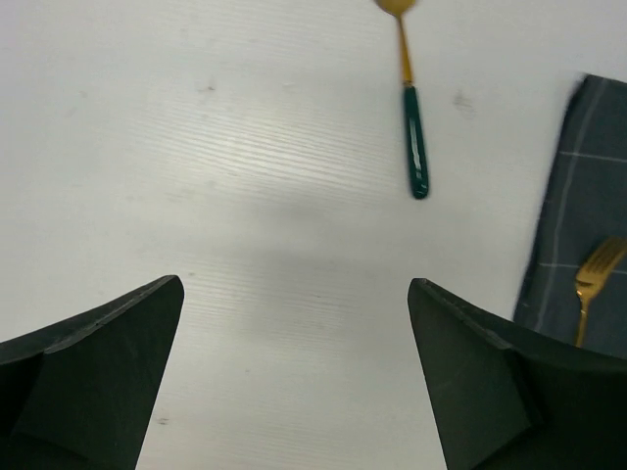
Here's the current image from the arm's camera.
<question>Is distance camera to the surface at (200, 124) smaller than 0.57 metres?
1: Yes
2: No</question>
<answer>1</answer>
<question>What's the distance from my viewpoint to the surface at (365, 84)?
1: 0.289 metres
2: 0.171 metres</question>
<answer>1</answer>
<question>How far off is the surface at (190, 159) from whoever took this picture?
1: 0.293 metres
2: 0.612 metres</question>
<answer>1</answer>
<question>depth from camera for the surface at (463, 28)
1: 0.285 metres
2: 0.193 metres</question>
<answer>1</answer>
